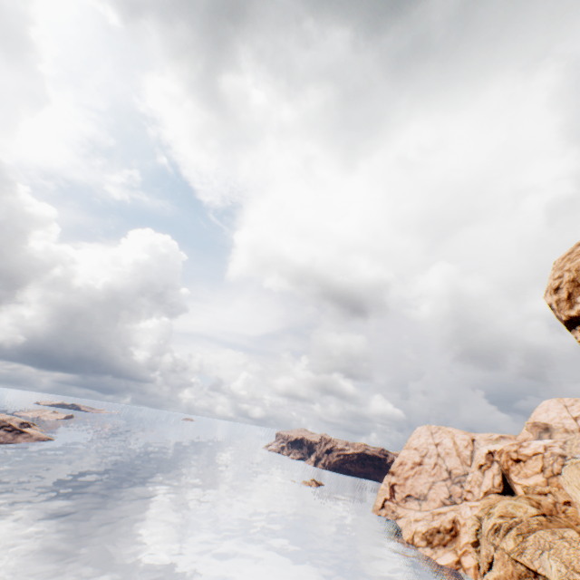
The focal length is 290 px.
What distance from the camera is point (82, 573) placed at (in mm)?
38531

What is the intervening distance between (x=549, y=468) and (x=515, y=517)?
56.9ft

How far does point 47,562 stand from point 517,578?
6814 cm

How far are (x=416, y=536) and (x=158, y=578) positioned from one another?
58096 mm

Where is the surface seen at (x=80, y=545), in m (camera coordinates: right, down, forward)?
(-32.53, 39.56, 44.97)

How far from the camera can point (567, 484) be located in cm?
4753

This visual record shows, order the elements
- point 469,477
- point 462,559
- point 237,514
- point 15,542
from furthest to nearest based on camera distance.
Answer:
1. point 469,477
2. point 237,514
3. point 462,559
4. point 15,542

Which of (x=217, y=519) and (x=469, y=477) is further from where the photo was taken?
(x=469, y=477)

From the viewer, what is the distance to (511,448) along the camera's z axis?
6756 cm

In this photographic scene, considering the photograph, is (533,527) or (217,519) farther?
(217,519)

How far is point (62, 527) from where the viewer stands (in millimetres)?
49188

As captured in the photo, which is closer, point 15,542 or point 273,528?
point 15,542

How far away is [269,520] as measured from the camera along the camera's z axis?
68000 mm

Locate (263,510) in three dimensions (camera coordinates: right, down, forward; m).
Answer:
(-6.82, 56.26, 73.94)

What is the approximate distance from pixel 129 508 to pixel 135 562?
74.6ft

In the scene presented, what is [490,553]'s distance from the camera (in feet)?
160

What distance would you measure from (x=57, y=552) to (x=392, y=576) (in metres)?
54.2

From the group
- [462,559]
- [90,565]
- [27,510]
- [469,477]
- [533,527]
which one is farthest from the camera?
[469,477]

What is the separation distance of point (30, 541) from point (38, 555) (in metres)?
5.12

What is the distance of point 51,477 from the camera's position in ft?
239

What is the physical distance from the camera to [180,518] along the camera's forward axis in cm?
6078

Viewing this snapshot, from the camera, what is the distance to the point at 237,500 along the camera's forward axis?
78.4 m

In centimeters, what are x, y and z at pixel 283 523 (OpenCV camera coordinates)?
(-159, 5452, 6775)
